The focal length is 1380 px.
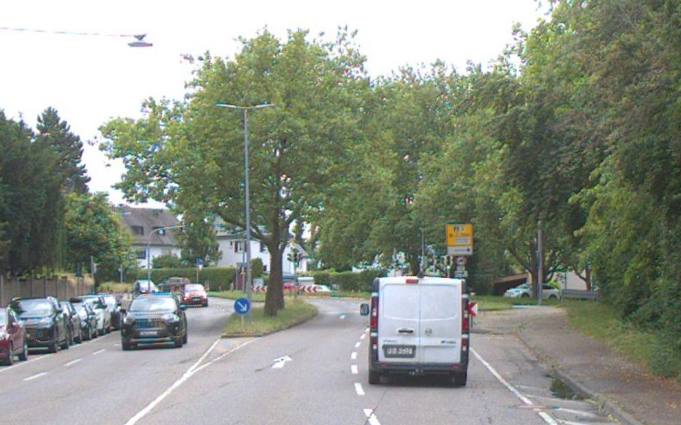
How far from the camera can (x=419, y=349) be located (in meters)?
24.5

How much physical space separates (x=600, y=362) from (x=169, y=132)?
35.6 m

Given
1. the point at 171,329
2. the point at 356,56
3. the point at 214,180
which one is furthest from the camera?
the point at 356,56

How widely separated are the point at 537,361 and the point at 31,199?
27635 mm

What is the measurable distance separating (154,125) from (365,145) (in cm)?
1093

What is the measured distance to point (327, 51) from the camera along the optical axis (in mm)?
67656

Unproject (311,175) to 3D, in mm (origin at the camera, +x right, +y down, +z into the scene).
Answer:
(-1270, -1551, 61831)

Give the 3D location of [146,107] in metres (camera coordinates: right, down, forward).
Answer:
(-8.88, -4.56, 64.23)

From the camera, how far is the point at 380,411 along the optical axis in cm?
1974

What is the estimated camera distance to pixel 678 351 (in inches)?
1046

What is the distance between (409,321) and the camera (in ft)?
80.4

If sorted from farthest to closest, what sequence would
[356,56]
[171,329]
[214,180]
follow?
[356,56], [214,180], [171,329]

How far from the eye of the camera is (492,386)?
2522 cm

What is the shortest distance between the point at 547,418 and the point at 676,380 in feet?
23.5

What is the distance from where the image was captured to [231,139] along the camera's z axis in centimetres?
6104

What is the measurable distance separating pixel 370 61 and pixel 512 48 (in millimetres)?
19474

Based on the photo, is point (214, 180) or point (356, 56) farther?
point (356, 56)

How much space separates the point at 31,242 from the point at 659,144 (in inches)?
1662

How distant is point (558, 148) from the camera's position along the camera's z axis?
34573 millimetres

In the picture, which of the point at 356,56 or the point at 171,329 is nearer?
the point at 171,329

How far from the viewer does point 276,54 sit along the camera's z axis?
206 ft

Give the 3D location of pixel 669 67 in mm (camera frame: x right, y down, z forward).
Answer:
(5377, -2260, 22616)
